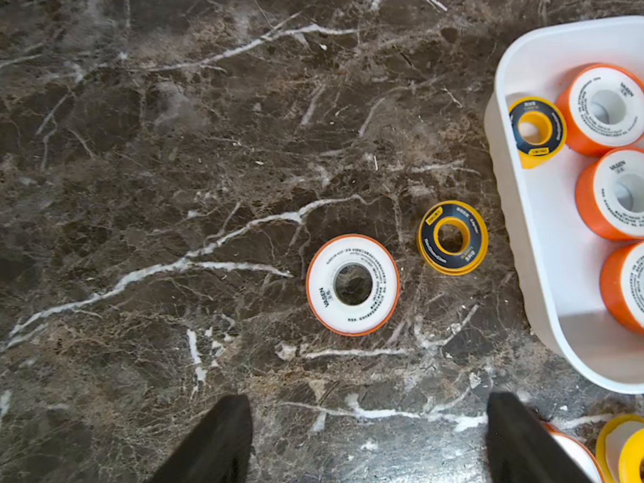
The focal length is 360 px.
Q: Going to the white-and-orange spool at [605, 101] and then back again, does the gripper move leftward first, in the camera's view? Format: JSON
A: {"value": "no"}
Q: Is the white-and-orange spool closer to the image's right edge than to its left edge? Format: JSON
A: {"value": "yes"}
